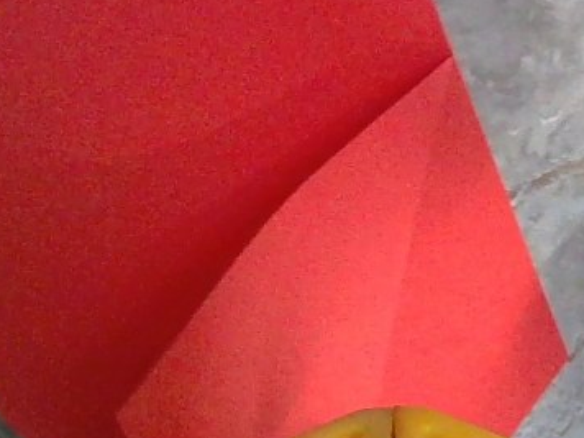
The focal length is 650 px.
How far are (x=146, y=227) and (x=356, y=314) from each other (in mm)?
44

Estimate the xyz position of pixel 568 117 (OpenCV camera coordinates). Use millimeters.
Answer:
(68, -25, 151)

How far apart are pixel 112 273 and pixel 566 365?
0.125 metres

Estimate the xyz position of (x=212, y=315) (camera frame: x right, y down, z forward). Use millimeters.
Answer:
(-12, 15, 104)

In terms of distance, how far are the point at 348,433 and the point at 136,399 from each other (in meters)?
0.034

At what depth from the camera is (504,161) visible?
0.139 m

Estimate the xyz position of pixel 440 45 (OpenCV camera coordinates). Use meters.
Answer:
(0.029, -0.034, 0.124)

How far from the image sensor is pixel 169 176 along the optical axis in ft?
0.320

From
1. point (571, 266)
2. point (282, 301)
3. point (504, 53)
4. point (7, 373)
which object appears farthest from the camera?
point (571, 266)

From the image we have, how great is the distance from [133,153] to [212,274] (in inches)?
0.87

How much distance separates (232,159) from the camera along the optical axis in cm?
10.3

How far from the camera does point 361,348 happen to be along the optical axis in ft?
0.404

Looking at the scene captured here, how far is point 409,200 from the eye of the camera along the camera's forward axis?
125 millimetres

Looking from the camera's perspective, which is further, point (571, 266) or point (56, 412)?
point (571, 266)

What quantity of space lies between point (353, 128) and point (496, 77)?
41mm

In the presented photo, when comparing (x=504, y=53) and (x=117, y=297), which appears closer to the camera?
(x=117, y=297)

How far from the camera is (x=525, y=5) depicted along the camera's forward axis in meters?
0.136

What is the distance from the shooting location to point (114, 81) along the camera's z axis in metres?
0.091

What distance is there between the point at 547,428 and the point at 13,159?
5.63 inches

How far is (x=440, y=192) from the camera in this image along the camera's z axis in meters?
0.129

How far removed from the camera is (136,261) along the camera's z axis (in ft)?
0.316

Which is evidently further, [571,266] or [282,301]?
[571,266]

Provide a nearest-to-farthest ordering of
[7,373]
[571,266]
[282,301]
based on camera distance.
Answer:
[7,373] → [282,301] → [571,266]
